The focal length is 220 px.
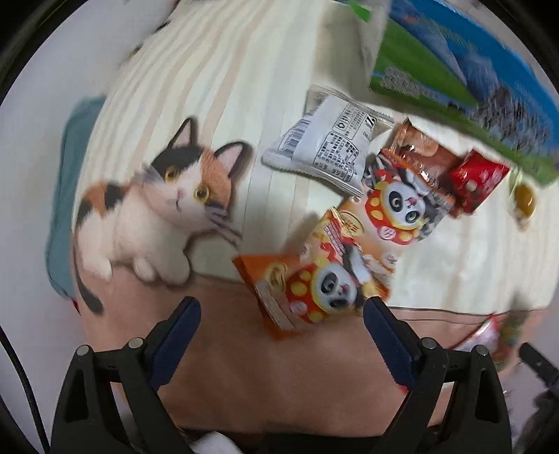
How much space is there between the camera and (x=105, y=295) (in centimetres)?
18.1

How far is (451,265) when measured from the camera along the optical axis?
0.506 feet

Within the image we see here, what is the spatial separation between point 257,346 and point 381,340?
0.398 ft

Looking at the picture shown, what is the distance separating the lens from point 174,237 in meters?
0.172

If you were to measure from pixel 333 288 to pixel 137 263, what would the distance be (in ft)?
0.574

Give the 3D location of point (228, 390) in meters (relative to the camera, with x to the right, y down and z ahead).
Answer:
(-0.053, 0.154, 0.172)

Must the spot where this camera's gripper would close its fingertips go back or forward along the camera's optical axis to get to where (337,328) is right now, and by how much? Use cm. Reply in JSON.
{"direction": "forward", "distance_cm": 3.6}

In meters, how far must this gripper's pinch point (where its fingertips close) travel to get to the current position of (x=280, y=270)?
0.023

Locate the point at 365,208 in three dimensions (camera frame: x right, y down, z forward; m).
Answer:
(0.064, -0.022, 0.154)

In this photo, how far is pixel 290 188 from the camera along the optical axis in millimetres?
172

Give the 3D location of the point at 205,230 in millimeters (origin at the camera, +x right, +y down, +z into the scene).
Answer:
(-65, -6, 176)

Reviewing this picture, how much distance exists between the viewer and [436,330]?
5.99 inches

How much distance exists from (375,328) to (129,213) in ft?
0.737

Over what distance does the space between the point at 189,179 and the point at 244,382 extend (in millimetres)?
198

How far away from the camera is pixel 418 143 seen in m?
0.154

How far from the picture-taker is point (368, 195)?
0.504 ft

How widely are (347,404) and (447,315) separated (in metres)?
0.134

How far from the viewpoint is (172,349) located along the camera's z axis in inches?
2.78

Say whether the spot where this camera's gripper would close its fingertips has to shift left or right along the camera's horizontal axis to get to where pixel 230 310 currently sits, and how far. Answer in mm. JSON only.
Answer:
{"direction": "left", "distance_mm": 44}

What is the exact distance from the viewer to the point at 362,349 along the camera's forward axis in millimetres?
163

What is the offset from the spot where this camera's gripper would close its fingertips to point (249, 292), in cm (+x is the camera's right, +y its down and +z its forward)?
(-2.6, 1.1, 4.3)

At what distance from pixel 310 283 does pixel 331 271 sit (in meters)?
0.016
